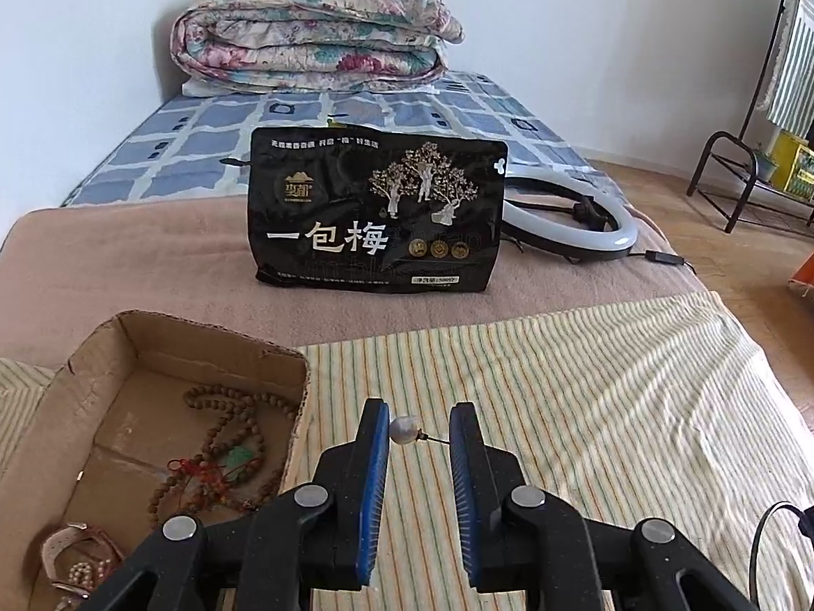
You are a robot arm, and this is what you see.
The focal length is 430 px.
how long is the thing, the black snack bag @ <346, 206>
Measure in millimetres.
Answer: 235
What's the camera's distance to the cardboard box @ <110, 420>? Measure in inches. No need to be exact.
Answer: 10
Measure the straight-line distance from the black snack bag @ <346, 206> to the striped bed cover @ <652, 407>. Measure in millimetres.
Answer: 338
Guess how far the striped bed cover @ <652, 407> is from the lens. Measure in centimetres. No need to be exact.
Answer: 35
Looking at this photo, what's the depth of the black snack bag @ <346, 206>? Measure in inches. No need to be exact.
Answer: 15
